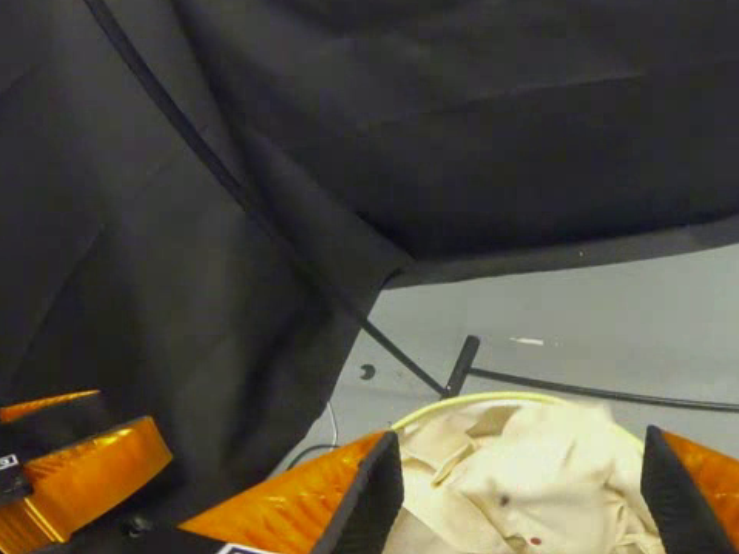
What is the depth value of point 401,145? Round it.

Approx. 101 centimeters

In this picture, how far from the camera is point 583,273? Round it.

Approx. 116 centimeters

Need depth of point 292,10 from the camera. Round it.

Approx. 78 centimeters

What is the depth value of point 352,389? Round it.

Approx. 151 centimeters

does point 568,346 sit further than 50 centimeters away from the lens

Yes

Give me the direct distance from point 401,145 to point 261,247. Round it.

Approx. 50 centimeters

